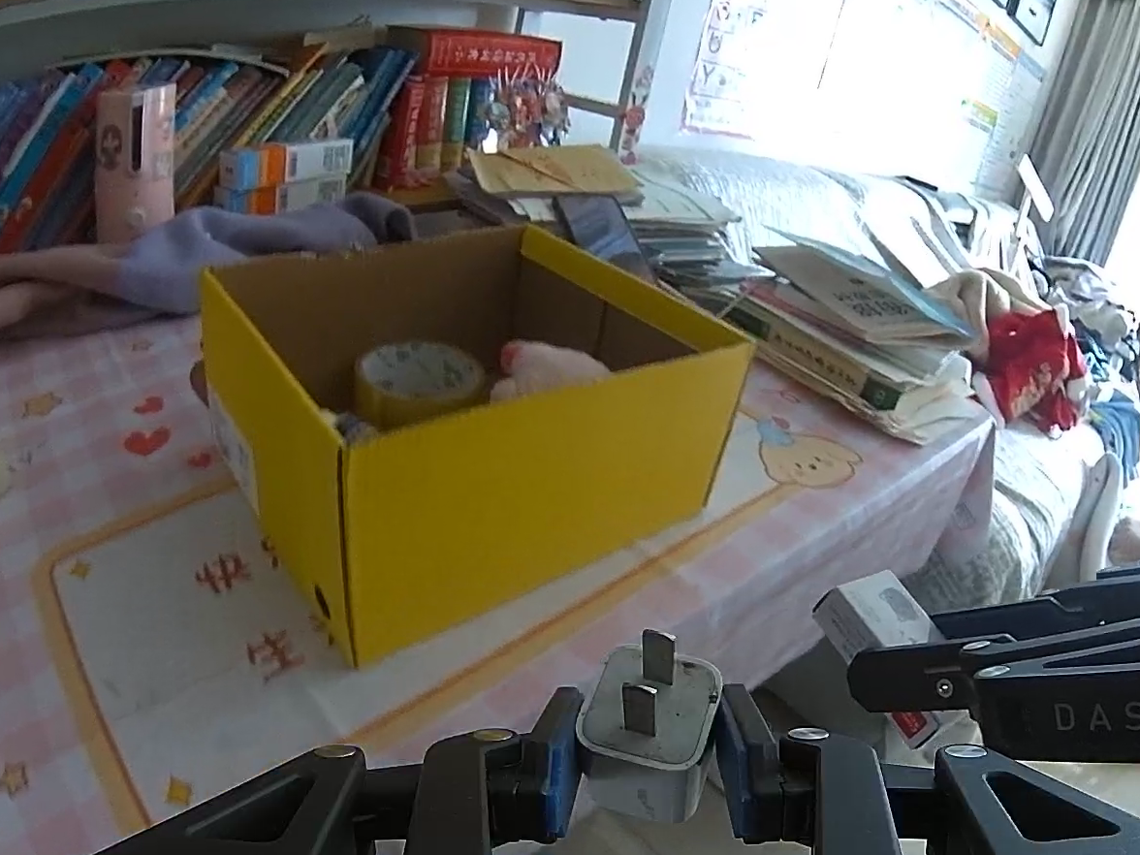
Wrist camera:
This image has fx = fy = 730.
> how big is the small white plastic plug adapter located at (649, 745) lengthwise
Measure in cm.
3.6 cm.
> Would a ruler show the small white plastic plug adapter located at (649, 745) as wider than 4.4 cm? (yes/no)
No.
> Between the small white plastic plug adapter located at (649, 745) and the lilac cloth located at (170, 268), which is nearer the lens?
The small white plastic plug adapter.
